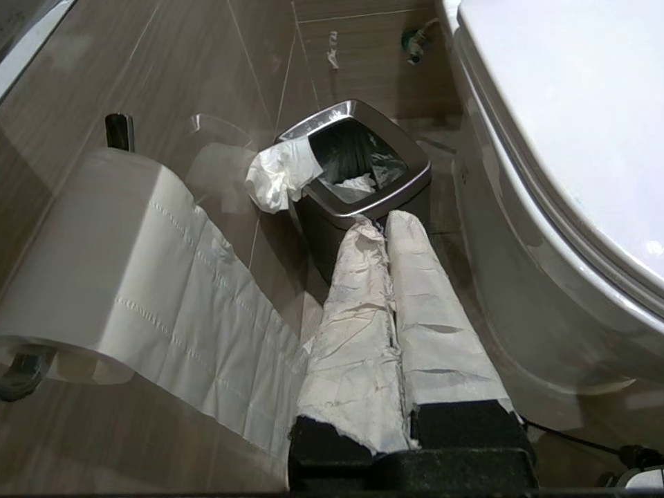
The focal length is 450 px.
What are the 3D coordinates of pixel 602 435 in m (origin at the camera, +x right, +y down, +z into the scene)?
(0.405, 0.279, 0.655)

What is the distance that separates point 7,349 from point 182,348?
7.6 cm

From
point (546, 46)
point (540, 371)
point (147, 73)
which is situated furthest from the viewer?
point (540, 371)

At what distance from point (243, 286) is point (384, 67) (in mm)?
881

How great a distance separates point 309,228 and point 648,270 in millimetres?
466

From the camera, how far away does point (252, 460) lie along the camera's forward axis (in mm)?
572

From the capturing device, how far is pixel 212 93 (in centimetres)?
51.9

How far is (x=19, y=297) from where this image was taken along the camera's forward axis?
0.179 metres

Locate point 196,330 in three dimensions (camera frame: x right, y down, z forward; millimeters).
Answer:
(-74, 44, 247)

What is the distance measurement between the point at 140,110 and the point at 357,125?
41.6 cm

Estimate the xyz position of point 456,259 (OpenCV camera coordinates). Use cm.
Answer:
(24.3, 2.1, 87.4)

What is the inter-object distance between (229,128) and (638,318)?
1.563ft

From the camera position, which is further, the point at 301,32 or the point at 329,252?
the point at 301,32

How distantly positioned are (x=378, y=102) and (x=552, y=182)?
808 millimetres

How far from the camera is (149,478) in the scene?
0.353m

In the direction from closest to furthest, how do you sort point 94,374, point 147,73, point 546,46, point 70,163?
1. point 94,374
2. point 70,163
3. point 147,73
4. point 546,46

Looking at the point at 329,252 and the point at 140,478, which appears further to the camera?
the point at 329,252

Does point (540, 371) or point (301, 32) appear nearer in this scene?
point (540, 371)

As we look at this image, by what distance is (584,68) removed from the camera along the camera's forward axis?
0.448 m

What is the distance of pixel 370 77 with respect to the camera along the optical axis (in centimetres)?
106.7

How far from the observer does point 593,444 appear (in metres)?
0.648

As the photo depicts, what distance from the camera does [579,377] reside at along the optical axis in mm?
637

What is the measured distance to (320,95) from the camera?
3.682 feet
